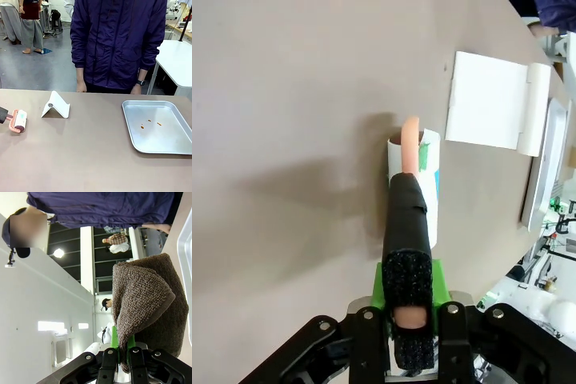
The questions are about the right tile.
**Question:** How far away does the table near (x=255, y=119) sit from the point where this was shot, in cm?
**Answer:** 15.9 cm

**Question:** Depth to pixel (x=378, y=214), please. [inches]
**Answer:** 10.4 in

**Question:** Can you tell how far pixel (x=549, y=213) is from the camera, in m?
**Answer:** 1.840 m

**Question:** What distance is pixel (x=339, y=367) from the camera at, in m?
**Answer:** 0.099 m

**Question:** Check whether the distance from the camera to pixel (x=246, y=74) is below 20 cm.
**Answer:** yes

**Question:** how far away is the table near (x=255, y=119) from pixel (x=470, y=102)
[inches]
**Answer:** 9.1 in

